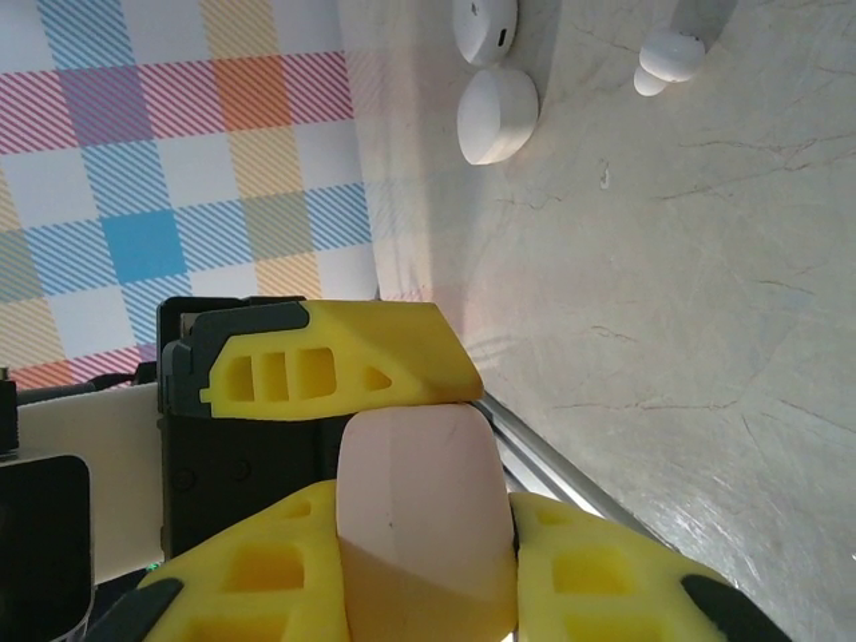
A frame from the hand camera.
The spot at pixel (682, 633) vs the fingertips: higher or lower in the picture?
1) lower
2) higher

1)

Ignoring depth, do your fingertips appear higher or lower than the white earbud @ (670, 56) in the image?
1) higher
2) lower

2)

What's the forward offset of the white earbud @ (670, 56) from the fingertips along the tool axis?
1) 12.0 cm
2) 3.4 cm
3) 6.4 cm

1)

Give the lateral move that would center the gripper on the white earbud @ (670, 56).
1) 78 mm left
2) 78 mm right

2)

